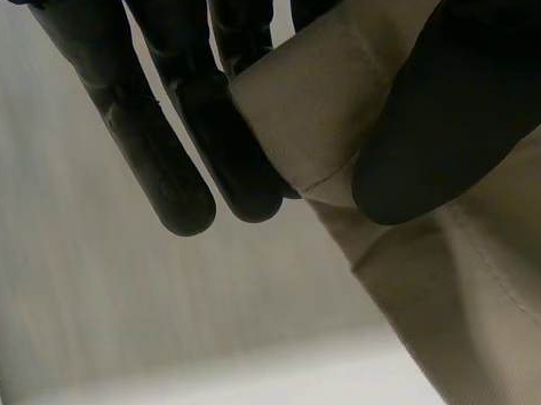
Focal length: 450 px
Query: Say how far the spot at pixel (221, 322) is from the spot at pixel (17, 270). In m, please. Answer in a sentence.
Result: In the real scene, the spot at pixel (221, 322) and the spot at pixel (17, 270) are separated by 0.266 meters, point to point.
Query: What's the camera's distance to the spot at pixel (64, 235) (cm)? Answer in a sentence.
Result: The spot at pixel (64, 235) appears at a camera distance of 58.9 centimeters.
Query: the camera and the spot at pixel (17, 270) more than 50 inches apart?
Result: no
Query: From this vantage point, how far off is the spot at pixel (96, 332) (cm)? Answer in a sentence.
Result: Measured from the camera, the spot at pixel (96, 332) is 59.9 centimeters away.
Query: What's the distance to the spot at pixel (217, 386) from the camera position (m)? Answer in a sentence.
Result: The spot at pixel (217, 386) is at a depth of 0.542 meters.
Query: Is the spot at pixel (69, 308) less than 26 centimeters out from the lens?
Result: no
